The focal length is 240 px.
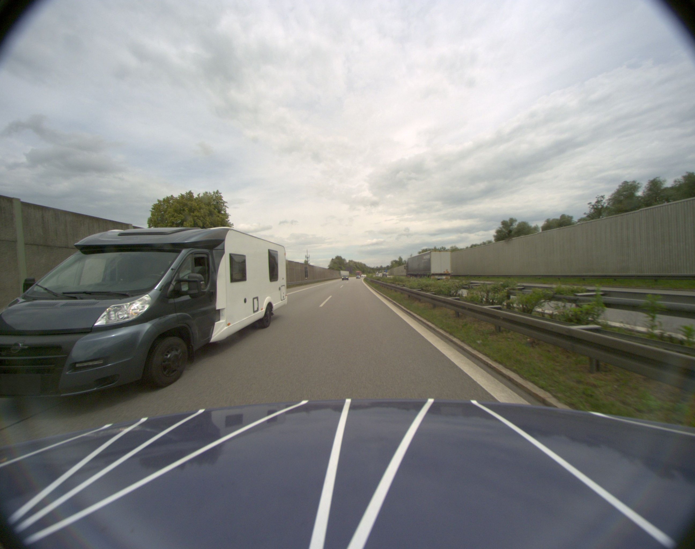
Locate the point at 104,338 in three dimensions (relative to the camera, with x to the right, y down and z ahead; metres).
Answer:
(-3.01, 0.75, 3.00)

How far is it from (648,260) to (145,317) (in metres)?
23.2

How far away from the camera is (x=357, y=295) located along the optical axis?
18620 millimetres

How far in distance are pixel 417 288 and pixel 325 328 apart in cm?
626

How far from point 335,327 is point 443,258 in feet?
80.3

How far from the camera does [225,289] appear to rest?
4898 millimetres

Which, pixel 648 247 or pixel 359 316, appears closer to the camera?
pixel 359 316

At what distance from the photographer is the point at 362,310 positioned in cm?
1106

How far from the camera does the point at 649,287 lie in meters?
12.5

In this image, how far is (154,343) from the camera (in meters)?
3.25

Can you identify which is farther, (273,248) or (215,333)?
(273,248)

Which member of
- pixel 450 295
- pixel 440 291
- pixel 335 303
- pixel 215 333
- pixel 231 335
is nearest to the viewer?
pixel 215 333

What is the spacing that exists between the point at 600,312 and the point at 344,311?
8121 millimetres

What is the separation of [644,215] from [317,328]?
2030 centimetres

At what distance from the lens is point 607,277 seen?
1499 cm

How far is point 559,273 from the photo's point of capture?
2071 cm

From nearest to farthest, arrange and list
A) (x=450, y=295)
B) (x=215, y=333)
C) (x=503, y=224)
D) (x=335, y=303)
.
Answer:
(x=215, y=333) → (x=450, y=295) → (x=335, y=303) → (x=503, y=224)

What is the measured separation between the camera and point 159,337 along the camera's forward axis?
333cm

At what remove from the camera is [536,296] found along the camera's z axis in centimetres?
528

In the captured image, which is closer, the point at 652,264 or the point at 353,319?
the point at 353,319

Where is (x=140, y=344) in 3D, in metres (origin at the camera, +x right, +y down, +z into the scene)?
(-2.66, 0.85, 3.10)

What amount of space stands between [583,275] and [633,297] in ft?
25.3

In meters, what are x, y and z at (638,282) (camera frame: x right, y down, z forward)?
(16.18, 0.28, 13.63)
